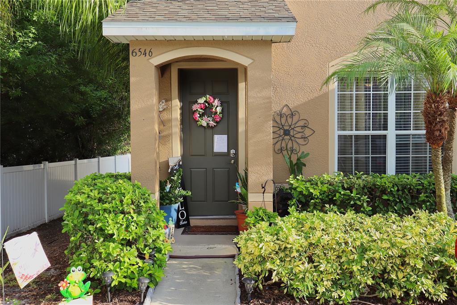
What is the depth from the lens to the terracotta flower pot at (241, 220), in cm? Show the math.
Edges: (239, 209), (243, 231)
Real size parallel to the image plane ≈ 33.9 cm
Size in pixels = √((243 − 239)² + (231 − 209)²) = 22 px
Focal length ≈ 370 px
Distance = focal length × real size / size in pixels = 370 × 33.9 / 22 = 570.1 cm
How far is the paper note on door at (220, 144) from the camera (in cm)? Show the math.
Edges: (220, 134), (220, 152)
Real size parallel to the image plane ≈ 31.5 cm
Size in pixels = 152 − 134 = 18 px
Distance = focal length × real size / size in pixels = 370 × 31.5 / 18 = 647.5 cm
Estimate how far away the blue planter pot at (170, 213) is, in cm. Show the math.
Edges: (174, 204), (174, 224)
Real size parallel to the image plane ≈ 31.5 cm
Size in pixels = 224 − 204 = 20 px
Distance = focal length × real size / size in pixels = 370 × 31.5 / 20 = 582.8 cm
